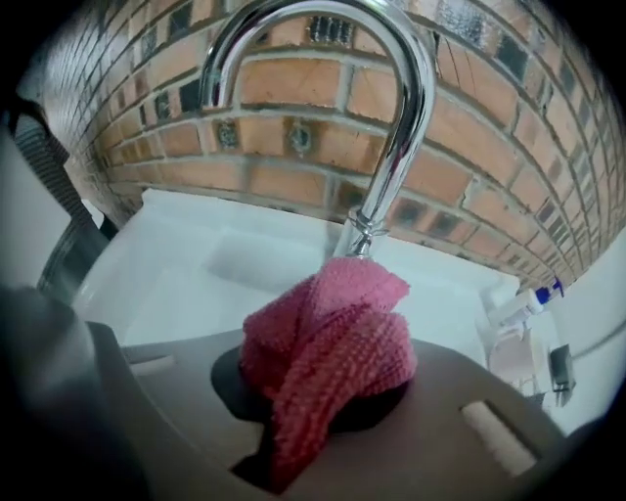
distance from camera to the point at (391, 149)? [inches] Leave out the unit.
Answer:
3.1
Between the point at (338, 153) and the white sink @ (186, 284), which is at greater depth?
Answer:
white sink @ (186, 284)
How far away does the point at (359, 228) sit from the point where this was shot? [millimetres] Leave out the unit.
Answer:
127
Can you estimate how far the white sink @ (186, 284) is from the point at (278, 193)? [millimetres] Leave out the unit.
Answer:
195
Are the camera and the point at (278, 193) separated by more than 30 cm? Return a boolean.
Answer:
False
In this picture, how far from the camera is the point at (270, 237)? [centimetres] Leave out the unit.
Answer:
21.3
